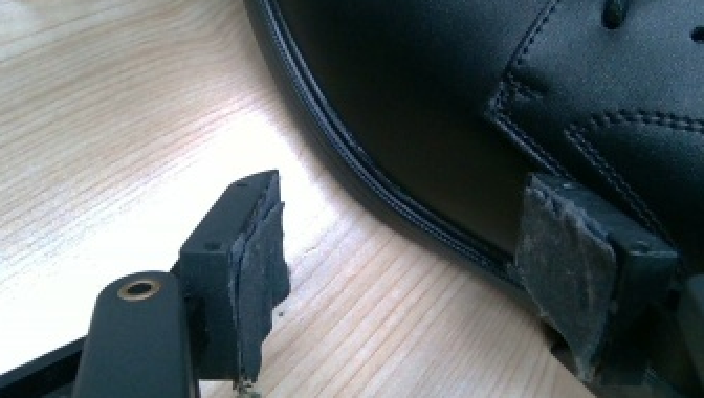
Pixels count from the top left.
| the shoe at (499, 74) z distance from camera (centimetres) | 12 |
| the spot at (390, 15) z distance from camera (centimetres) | 13 |
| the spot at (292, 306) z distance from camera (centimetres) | 14 |
